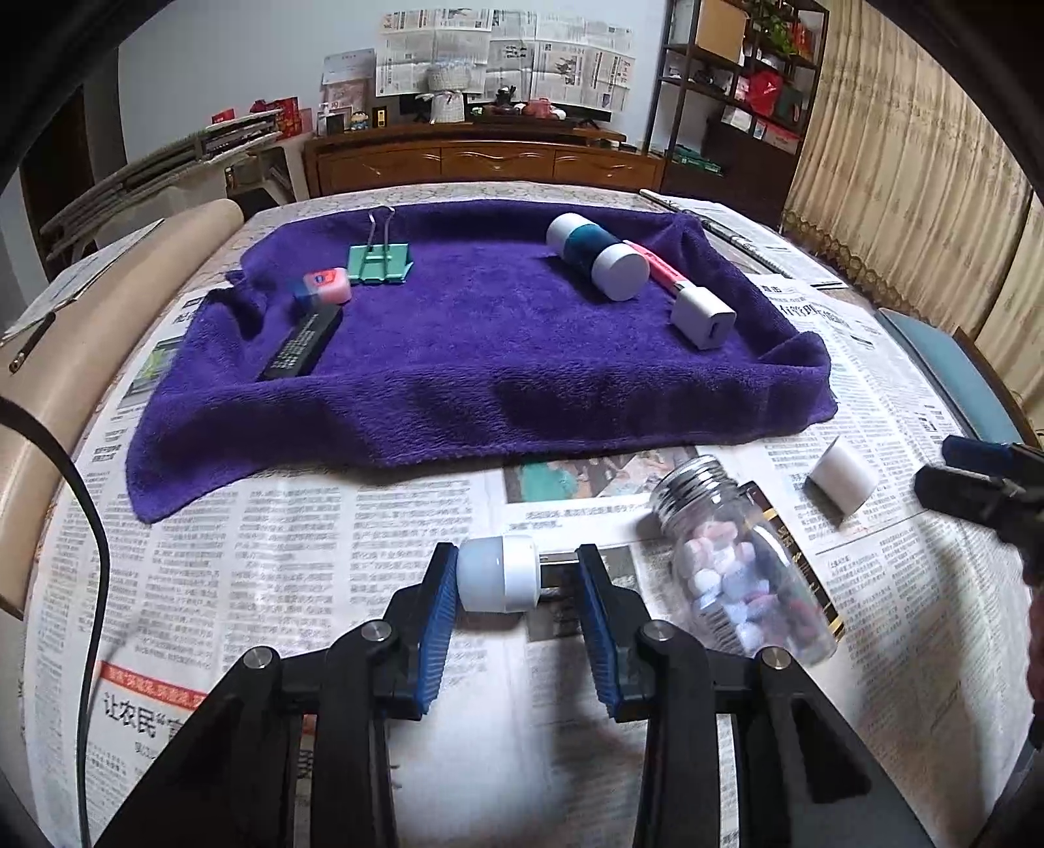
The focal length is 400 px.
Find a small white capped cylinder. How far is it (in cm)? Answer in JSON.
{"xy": [500, 573], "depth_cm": 10.5}
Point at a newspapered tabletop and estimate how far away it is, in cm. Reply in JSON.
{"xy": [261, 555], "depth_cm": 12.4}
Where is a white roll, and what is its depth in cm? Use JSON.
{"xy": [842, 483], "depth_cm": 14.5}
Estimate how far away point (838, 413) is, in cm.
20.1
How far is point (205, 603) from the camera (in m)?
0.108
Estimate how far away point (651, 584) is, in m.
0.130
